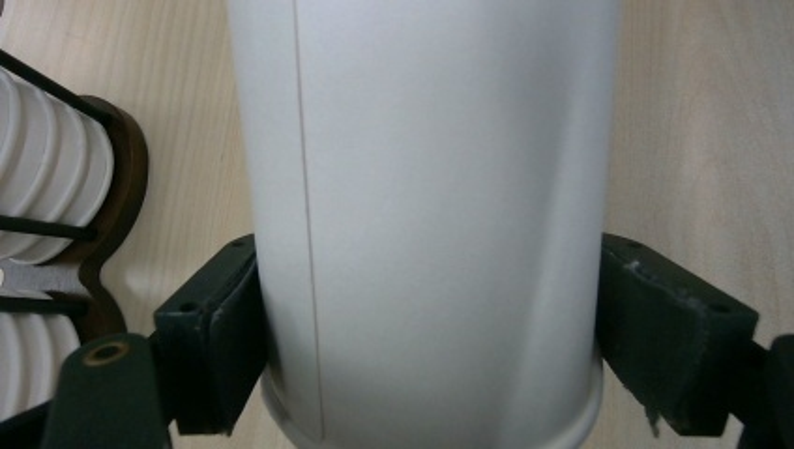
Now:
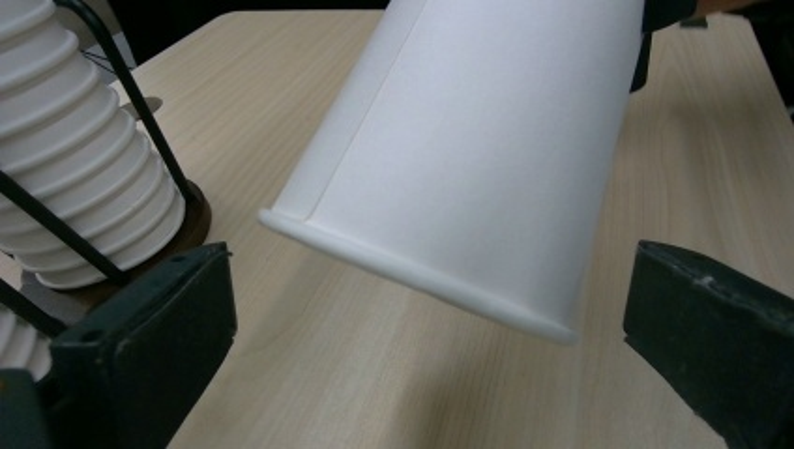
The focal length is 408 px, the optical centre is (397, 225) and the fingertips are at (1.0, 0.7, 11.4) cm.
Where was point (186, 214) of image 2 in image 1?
[111, 139]
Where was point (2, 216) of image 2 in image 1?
out of view
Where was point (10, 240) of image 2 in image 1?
out of view
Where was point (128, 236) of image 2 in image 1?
[64, 193]
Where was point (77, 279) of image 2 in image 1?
[47, 250]
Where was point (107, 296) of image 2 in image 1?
[85, 254]
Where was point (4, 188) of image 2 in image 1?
out of view
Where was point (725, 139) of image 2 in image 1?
out of view
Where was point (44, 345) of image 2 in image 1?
[61, 323]
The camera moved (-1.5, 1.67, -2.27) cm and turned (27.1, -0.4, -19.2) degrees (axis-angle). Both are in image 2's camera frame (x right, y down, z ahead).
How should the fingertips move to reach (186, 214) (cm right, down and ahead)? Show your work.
Same point in image 1: (111, 139)
Lens distortion: small
Without the rotation = (111, 139) rotated by (-27.1, 0.4, 19.2) degrees = (137, 245)
Shift in x = 137 − 186 = -49 px
Pixels from centre = 137 − 397 = -260 px
Depth = (focal length × move right − pixels from centre × move ahead) / shift = (408 × (-1.5) − (-260) × (-2.27)) / (-49) = (-612 − 590.2) / (-49) = -1202.2 / (-49) = 24.5 cm
Right of the camera = (x − centre x) × depth / focal length = (186 − 397) × 24.5 / 408 = -12.7 cm
Down from the camera = (y − centre y) × depth / focal length = (214 − 225) × 24.5 / 408 = -0.7 cm
From the fingertips = (right, down, depth) − fingertips = (-12.7, -0.7, 24.5) − (1.0, 0.7, 11.4) = (-13.7, -1.4, 13.1) cm
Between the fingers? no
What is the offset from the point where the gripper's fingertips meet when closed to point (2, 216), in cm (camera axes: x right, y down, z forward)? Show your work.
Same point in image 1: out of view, so can't triangulate
Depth ≈ 17.5 cm
Right of the camera ≈ -17.1 cm
Down from the camera ≈ -0.4 cm
From the fingertips = (right, down, depth) − fingertips = (-17.1, -0.4, 17.5) − (1.0, 0.7, 11.4) = (-18.1, -1.1, 6.1) cm
Between the fingers? no
